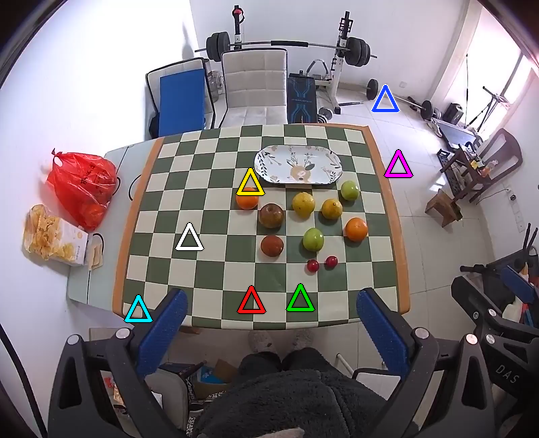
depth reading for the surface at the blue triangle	2.00 m
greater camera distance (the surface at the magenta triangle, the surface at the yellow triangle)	the surface at the magenta triangle
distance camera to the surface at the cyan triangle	0.46 m
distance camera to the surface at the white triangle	0.55 m
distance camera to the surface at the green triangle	0.48 m
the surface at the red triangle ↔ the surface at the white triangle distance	0.24 m
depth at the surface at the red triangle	0.48 m
